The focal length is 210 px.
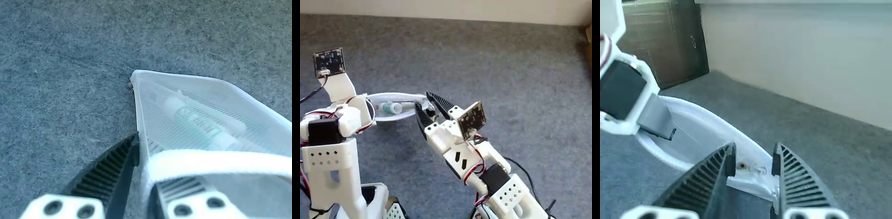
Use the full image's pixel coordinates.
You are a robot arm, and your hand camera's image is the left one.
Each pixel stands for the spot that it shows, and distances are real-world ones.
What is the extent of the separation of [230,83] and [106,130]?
17.9cm

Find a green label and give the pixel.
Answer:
(196, 124)

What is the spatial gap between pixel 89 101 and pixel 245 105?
0.196 metres

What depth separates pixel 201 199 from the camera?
0.076m

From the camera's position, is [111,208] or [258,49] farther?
[258,49]

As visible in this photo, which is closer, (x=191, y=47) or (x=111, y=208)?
(x=111, y=208)

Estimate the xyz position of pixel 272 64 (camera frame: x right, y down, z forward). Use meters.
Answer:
(0.178, -0.062, 0.291)

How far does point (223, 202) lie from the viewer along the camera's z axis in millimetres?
76

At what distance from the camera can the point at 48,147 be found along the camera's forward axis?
0.256 m

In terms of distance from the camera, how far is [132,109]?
270mm

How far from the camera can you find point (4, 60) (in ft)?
0.897

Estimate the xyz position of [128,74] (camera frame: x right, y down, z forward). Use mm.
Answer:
(-24, -48, 279)

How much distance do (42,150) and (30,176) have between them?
33mm

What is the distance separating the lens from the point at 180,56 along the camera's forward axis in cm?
28.7

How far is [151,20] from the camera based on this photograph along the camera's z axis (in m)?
0.294

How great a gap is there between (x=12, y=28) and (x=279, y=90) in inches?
14.89

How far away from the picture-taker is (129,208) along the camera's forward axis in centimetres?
24.8
